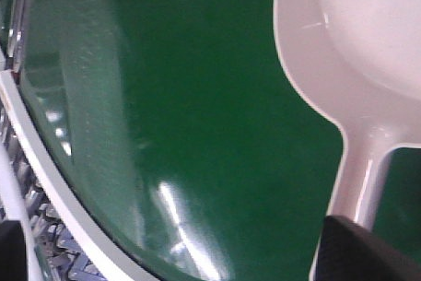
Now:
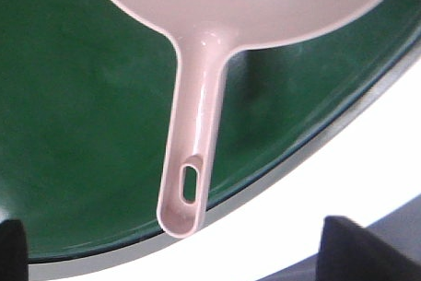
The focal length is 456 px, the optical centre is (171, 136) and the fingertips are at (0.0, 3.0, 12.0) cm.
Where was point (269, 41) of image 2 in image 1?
out of view
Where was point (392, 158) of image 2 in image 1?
out of view
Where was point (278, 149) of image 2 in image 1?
out of view
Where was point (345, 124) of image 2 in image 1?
out of view
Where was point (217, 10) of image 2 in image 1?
[395, 109]
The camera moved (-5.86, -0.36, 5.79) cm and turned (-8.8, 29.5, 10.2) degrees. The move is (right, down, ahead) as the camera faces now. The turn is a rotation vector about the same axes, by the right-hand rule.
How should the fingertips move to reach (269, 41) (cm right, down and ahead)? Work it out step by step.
Match in image 1: out of view, so can't triangulate
Estimated depth ≈ 25.3 cm
Right of the camera = (x - centre x) · depth / focal length = (269 - 171) · 25.3 / 456 = 5.4 cm
Down from the camera = (y - centre y) · depth / focal length = (41 - 136) · 25.3 / 456 = -5.3 cm
From the fingertips = (right, down, depth) - fingertips = (5.4, -5.3, 25.3) - (0.0, 3.0, 12.0) = (5.4, -8.3, 13.3) cm
Would the fingertips close on that exact spot? no
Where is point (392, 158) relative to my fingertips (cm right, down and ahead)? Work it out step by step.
Match in image 1: out of view, so can't triangulate
Estimated depth ≈ 27.2 cm
Right of the camera = (x - centre x) · depth / focal length = (392 - 171) · 27.2 / 456 = 13.2 cm
Down from the camera = (y - centre y) · depth / focal length = (158 - 136) · 27.2 / 456 = 1.3 cm
From the fingertips = (right, down, depth) - fingertips = (13.2, 1.3, 27.2) - (0.0, 3.0, 12.0) = (13.2, -1.7, 15.2) cm
Would the fingertips close on that exact spot? no
